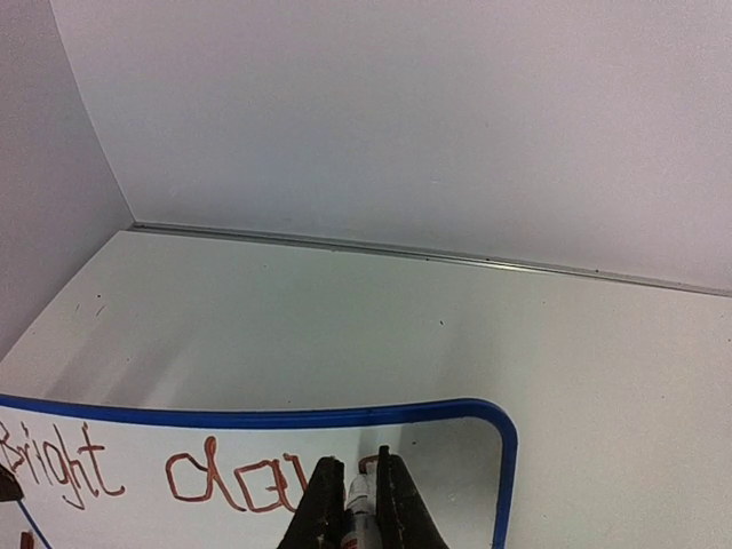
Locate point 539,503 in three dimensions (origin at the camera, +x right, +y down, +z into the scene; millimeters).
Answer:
(146, 183, 260)

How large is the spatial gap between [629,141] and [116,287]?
73.0cm

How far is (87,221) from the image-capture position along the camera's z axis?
619mm

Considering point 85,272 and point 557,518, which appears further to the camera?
point 85,272

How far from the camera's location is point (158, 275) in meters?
0.558

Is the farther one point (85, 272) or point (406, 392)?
point (85, 272)

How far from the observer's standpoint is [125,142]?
0.586 meters

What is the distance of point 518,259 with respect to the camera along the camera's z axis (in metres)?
0.496

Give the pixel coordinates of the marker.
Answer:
[360, 508]

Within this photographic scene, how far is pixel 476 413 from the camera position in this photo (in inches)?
5.21

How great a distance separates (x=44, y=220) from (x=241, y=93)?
0.422 metres

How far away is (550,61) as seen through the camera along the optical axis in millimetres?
320

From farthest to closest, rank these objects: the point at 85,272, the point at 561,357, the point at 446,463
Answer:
the point at 85,272, the point at 561,357, the point at 446,463

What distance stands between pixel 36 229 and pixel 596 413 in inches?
32.55

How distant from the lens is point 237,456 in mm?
142

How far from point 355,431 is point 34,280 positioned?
0.681m

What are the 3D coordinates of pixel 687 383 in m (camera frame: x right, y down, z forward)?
(0.344, 0.111, 0.301)

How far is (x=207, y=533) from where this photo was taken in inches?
6.03
